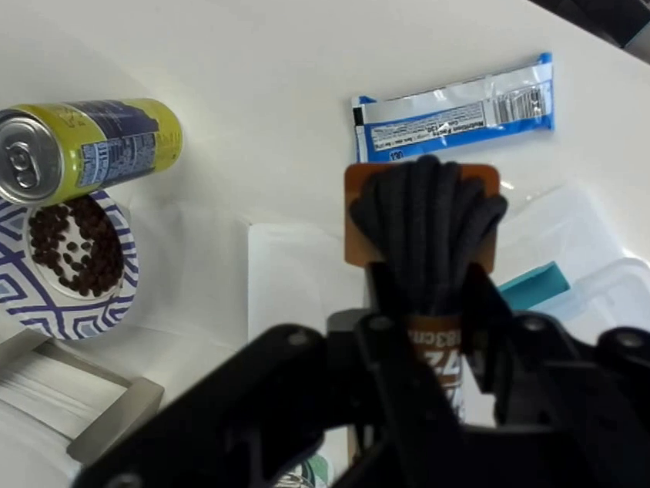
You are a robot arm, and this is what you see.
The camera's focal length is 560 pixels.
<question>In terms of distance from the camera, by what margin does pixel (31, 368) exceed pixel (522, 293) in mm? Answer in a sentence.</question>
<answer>Pixel (31, 368) is 199 mm farther back.</answer>
